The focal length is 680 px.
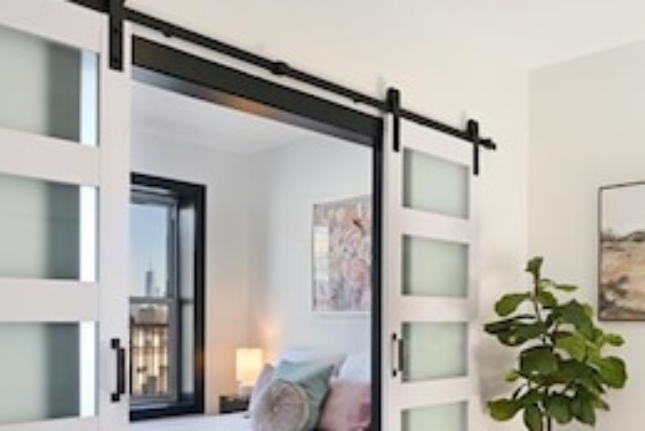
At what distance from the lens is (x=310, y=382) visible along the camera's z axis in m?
4.14

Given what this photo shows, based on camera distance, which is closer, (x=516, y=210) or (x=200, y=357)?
(x=516, y=210)

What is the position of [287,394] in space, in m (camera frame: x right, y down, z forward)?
(-0.18, 1.06, 3.97)

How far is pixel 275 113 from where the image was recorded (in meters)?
2.86

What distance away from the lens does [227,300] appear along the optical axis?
583 cm

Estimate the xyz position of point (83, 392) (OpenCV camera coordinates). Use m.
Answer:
(-0.70, 0.56, 2.22)

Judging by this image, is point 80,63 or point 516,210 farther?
point 516,210

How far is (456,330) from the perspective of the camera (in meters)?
3.43

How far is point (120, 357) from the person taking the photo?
2.25 metres

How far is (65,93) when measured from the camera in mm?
2356

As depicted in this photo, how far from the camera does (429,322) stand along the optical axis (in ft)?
10.7

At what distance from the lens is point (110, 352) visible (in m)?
2.22

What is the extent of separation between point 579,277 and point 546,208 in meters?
0.46

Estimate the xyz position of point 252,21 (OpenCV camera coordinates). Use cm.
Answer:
(-22, -70, 281)

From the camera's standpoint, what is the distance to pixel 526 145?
13.1ft

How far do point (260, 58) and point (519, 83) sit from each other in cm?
185

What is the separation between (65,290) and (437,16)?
219 centimetres

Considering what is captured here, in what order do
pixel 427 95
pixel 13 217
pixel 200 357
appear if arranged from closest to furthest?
pixel 13 217
pixel 427 95
pixel 200 357

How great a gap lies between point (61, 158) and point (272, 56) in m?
0.95

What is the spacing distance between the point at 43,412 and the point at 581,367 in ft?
7.43

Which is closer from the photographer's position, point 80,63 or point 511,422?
point 80,63

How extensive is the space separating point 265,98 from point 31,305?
3.69 ft

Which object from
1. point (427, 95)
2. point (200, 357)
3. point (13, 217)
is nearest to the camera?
point (13, 217)
